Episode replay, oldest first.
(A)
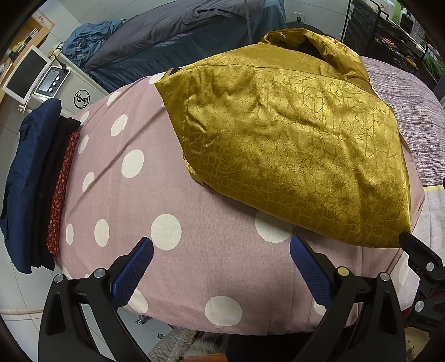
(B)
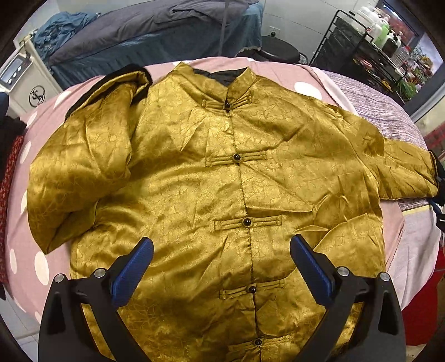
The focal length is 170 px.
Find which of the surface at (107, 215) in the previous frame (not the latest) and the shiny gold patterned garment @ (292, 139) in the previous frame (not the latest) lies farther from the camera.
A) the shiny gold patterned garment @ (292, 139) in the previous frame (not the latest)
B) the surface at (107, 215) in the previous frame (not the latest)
B)
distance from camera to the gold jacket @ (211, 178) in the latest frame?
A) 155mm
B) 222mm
B)
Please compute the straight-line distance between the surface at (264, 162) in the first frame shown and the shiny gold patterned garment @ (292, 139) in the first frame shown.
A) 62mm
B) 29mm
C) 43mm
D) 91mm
C)
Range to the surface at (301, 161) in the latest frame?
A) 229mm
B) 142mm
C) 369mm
A)
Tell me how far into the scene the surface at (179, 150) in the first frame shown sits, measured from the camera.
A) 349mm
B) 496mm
A)
